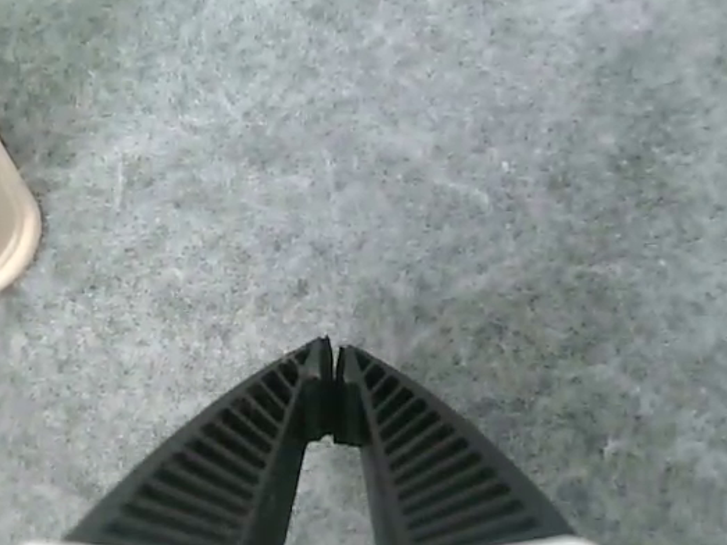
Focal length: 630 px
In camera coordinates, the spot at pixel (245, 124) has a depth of 17.9 centimeters.
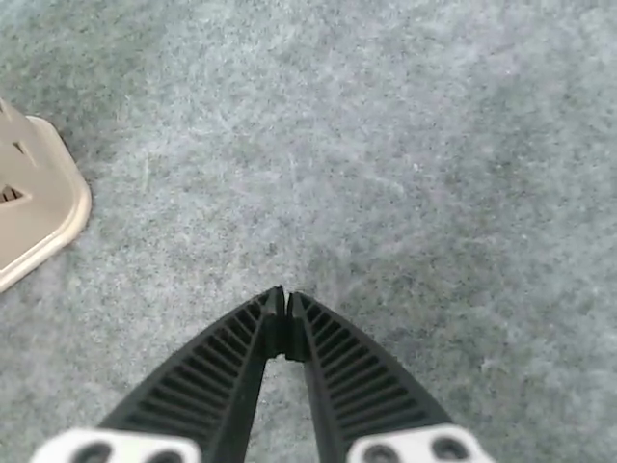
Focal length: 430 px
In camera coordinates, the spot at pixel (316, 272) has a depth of 15.5 centimeters.
